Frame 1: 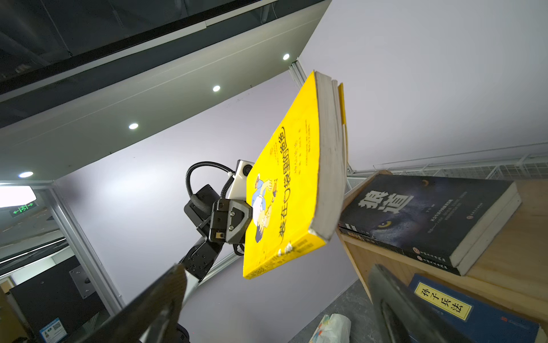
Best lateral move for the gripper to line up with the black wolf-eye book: right.
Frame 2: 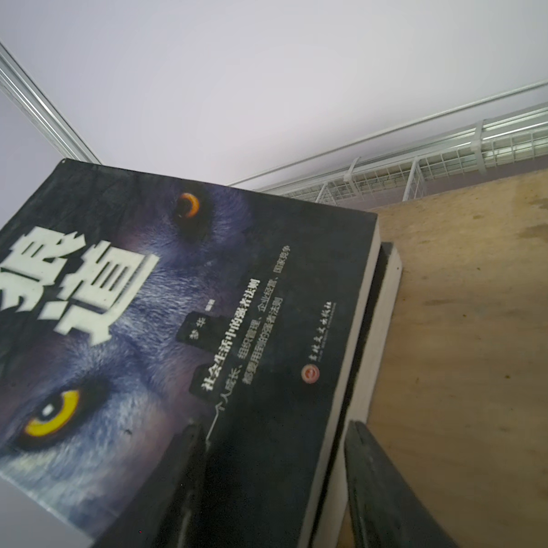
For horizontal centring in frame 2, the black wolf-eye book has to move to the right.
